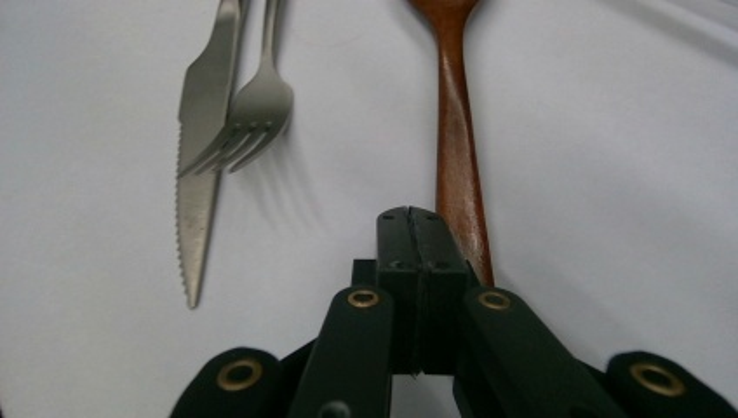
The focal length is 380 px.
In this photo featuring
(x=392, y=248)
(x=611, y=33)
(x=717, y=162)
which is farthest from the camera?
(x=611, y=33)

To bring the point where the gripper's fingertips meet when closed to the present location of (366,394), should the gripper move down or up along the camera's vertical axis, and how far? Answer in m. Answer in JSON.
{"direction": "down", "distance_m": 0.017}

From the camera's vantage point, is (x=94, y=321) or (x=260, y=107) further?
(x=260, y=107)

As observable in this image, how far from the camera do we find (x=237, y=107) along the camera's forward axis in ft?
0.457

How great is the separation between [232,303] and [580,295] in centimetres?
9.7

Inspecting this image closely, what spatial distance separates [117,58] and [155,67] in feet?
0.072

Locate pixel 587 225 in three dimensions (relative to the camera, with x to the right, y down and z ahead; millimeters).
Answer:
(62, 5, 107)

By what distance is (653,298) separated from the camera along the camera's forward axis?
0.317 ft

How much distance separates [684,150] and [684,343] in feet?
0.187

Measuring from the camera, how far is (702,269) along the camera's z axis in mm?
98

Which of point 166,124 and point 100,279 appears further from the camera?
point 166,124

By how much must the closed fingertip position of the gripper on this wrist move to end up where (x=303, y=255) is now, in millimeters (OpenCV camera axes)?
(-28, 7, 2)

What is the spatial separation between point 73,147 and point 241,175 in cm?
7.3

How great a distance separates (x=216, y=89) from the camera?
143mm

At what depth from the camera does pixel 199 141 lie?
0.440 feet

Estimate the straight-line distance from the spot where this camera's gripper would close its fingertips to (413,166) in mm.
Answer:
23

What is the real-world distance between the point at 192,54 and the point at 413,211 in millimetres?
125

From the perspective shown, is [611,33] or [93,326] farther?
[611,33]

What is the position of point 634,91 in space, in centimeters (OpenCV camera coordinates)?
(8.7, -3.8, 12.3)

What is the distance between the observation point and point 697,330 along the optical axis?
93 millimetres

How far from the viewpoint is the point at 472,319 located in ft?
0.210

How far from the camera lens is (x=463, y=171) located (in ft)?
0.383

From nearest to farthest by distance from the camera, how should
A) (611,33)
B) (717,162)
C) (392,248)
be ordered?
(392,248) → (717,162) → (611,33)

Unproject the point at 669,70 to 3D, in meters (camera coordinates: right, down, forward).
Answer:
(0.100, -0.046, 0.124)

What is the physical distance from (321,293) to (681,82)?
0.133 meters

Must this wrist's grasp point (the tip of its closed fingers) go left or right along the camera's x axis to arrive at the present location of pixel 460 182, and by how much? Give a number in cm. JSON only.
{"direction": "right", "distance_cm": 1.8}

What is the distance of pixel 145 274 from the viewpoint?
11.9 cm
